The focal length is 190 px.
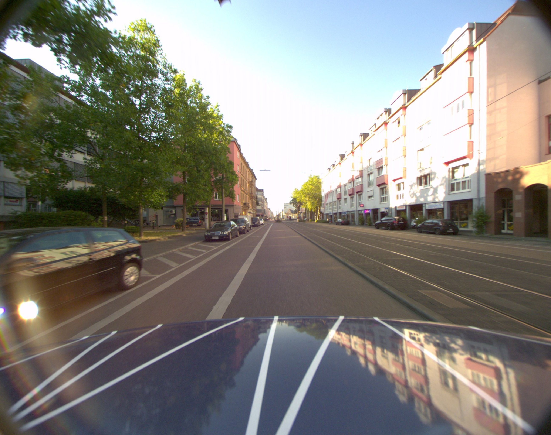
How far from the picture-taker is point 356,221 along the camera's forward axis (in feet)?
135

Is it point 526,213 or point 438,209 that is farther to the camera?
point 438,209

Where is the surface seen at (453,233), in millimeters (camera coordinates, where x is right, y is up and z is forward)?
(15173, -1186, 16551)

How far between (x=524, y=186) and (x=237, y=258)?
19608 mm

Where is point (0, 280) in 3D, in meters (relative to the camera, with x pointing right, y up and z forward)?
(-3.44, -0.76, 2.41)

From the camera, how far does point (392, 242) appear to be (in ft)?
34.2

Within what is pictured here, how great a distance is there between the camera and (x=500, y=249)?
8558 millimetres

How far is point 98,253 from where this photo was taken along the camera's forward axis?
3.99 m

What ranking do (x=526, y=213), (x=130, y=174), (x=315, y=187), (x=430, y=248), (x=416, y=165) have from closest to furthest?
(x=430, y=248) < (x=130, y=174) < (x=526, y=213) < (x=416, y=165) < (x=315, y=187)

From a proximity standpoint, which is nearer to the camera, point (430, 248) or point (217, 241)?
point (430, 248)

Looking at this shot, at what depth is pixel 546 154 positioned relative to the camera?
49.8 ft

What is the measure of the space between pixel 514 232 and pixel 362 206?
80.5ft

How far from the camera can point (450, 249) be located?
8096mm

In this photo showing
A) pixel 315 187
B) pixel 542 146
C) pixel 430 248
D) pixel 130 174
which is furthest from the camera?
pixel 315 187

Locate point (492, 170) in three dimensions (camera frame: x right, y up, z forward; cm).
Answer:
(1679, 385, 1508)

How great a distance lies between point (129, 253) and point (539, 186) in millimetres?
25403

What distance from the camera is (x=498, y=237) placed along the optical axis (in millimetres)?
13359

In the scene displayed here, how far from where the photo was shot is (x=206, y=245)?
12.4 meters

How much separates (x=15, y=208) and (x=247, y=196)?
3893 centimetres

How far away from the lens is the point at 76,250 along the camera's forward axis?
362 cm

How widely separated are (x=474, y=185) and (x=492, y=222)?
335cm

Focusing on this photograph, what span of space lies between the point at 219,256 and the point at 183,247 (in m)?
4.13

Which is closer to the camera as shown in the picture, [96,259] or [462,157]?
[96,259]
